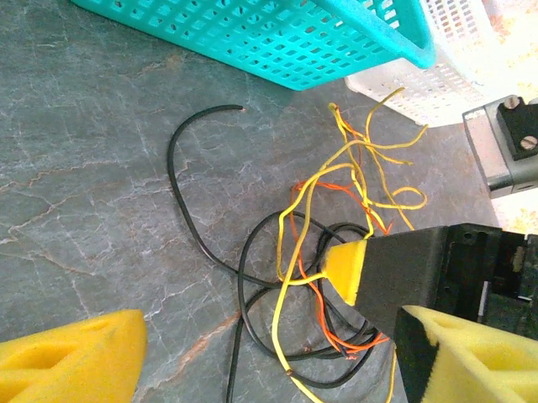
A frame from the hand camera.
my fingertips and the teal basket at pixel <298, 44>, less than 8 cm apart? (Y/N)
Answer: N
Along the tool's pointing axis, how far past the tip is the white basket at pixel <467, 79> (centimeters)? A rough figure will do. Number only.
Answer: 24
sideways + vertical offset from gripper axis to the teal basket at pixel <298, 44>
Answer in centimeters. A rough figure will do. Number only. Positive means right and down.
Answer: [+2, -7]
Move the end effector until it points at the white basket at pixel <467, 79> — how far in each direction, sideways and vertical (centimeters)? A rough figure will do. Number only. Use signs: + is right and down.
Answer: [+17, -4]
